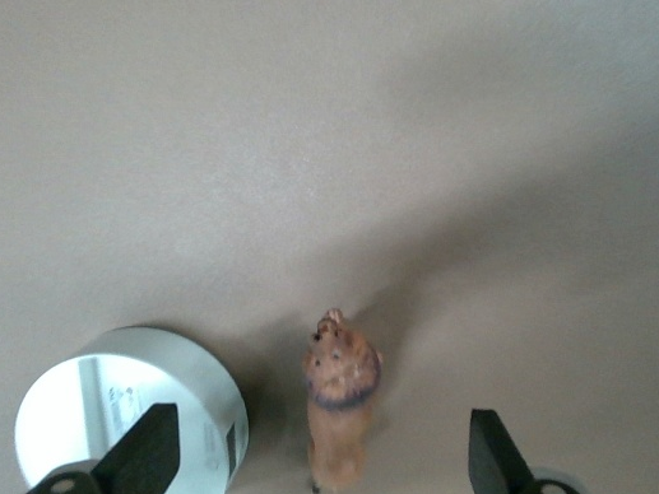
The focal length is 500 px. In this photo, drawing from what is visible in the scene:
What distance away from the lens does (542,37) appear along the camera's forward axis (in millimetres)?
223

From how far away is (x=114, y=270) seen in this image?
0.280 m

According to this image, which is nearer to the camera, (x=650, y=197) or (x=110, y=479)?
(x=110, y=479)

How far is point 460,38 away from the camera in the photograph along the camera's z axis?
0.748 feet

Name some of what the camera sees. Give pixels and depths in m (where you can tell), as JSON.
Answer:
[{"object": "lion statue", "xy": [340, 402], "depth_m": 0.200}, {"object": "white round container", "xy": [123, 429]}]

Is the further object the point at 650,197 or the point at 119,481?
the point at 650,197

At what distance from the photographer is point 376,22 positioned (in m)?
0.232

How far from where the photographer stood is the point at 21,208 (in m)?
0.280

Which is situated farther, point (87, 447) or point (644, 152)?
point (87, 447)

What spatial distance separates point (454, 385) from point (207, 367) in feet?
0.444

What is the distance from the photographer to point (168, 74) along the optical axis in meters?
0.252

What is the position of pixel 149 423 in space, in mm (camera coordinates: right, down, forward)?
(-49, 48, 137)

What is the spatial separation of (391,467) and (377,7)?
24.6 cm

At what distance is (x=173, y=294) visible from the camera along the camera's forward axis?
0.279 meters

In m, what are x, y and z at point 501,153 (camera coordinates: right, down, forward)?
(0.084, -0.046, 0.236)

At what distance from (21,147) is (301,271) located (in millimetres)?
165

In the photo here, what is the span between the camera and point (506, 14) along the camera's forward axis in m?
0.223
